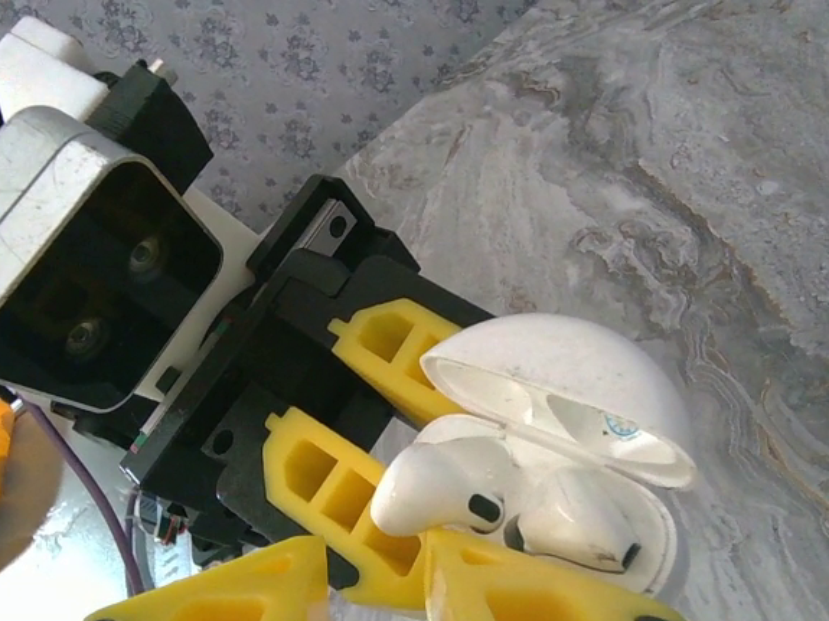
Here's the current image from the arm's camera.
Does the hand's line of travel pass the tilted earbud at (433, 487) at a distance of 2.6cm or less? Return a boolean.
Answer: true
